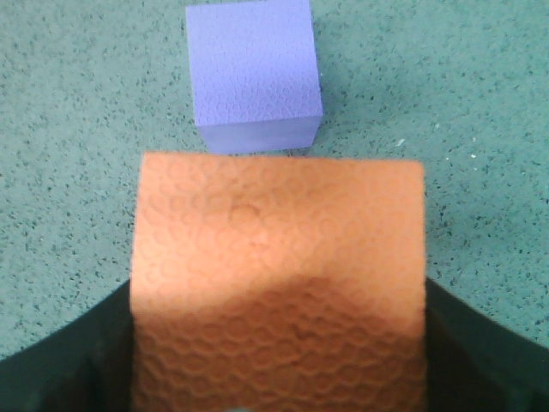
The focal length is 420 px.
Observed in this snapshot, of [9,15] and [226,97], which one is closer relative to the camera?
[226,97]

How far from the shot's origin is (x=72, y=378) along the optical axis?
64mm

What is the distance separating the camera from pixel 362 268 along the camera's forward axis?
0.085m

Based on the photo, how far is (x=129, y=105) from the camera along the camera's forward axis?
0.851ft

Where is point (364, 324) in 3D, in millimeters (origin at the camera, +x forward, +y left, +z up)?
(84, -18, -27)

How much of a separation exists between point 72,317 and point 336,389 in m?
0.205

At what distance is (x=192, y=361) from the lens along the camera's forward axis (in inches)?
3.25

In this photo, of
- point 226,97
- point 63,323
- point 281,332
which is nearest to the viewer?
point 281,332

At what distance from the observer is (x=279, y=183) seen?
8.7 cm

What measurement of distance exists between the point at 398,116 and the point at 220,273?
0.203m

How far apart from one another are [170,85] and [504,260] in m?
0.224

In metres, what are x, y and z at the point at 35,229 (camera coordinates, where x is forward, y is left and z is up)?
(0.248, 0.140, -0.025)

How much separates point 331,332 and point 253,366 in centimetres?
1.6

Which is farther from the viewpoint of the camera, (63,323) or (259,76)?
(63,323)

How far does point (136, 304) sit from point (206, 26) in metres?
0.156

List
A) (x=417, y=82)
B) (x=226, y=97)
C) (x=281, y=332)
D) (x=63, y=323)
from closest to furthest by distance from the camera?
(x=281, y=332), (x=226, y=97), (x=63, y=323), (x=417, y=82)

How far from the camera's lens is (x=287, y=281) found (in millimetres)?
85

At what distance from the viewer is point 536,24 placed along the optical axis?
26.8cm

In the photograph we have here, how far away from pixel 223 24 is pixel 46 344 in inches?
6.64

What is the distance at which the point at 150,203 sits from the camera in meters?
0.086

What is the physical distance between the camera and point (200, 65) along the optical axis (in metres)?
0.200

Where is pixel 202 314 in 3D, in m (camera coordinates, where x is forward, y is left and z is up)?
(0.083, 0.014, -0.025)

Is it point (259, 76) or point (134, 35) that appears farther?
point (134, 35)
